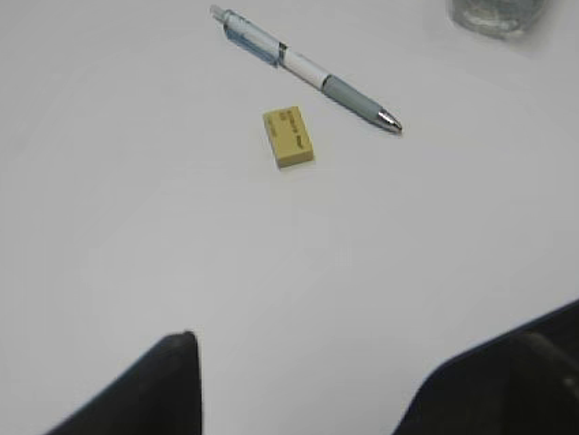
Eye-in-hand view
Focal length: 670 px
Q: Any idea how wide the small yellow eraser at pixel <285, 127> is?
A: roughly 0.02 metres
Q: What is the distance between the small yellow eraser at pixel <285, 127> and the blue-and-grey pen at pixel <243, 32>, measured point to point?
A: roughly 0.08 metres
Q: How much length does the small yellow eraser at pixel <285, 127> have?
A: roughly 0.03 metres
